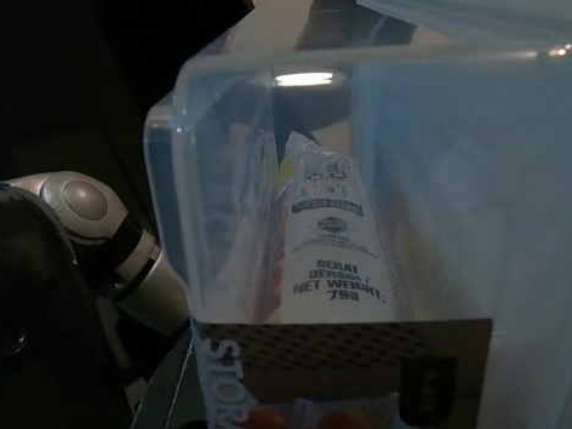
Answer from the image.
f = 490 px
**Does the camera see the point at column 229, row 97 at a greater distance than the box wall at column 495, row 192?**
yes

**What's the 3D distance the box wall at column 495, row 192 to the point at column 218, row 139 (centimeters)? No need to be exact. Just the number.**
5

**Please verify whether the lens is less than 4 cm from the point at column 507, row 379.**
no

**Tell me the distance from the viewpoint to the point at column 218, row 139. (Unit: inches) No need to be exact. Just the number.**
4

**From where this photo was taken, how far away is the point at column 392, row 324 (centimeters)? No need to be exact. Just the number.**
7

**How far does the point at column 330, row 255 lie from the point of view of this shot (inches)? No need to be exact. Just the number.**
3

